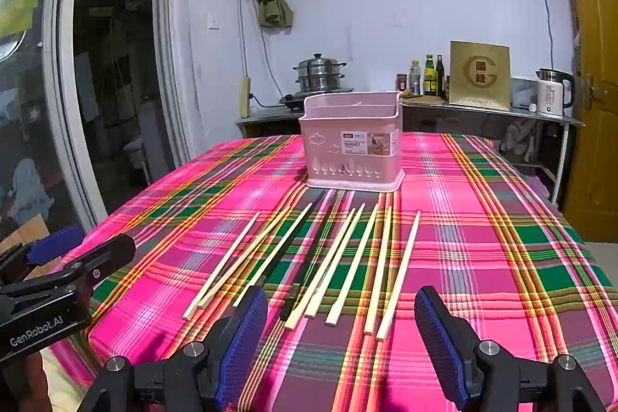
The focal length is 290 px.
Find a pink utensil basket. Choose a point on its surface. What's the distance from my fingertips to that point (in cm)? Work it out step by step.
Where the fingertips would meet: pixel (341, 298), depth: about 12.9 cm
Pink utensil basket: pixel (349, 131), depth: about 38.3 cm
Ahead = object depth - fingertip depth = 38.3 - 12.9 = 25.4 cm
Right of the fingertips: about 1.4 cm
Down from the fingertips: about -15.9 cm
Straight-line distance = sqrt(ahead^2 + right^2 + down^2) = sqrt(25.4^2 + 1.4^2 + (-15.9)^2) = 30.0 cm
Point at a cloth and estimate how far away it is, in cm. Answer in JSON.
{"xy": [334, 405], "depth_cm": 14.8}
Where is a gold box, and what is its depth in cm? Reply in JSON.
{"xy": [478, 66], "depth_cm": 102.0}
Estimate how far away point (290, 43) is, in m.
1.61
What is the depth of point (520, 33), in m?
1.16
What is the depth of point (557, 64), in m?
1.16
